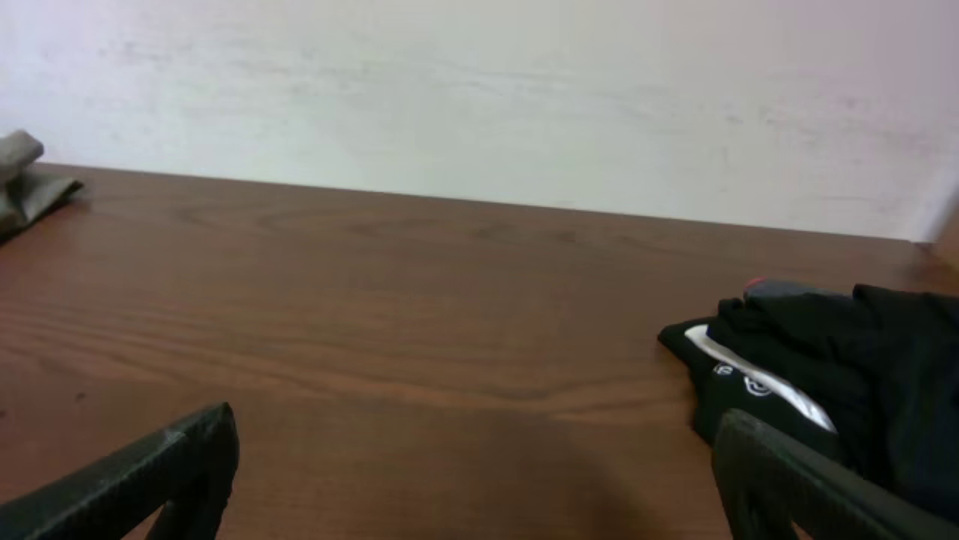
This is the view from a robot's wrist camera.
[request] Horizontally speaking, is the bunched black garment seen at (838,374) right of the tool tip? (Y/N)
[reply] Y
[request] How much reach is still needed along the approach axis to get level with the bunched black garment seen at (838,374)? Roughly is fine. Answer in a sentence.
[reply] Along the tool axis, the bunched black garment seen at (838,374) sits beyond the tool tip by 6 in.
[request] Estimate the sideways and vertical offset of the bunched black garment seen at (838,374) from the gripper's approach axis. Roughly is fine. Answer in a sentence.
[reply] The alignment correction needed for the bunched black garment seen at (838,374) in the tool frame is 8 in to the right and 4 in down.
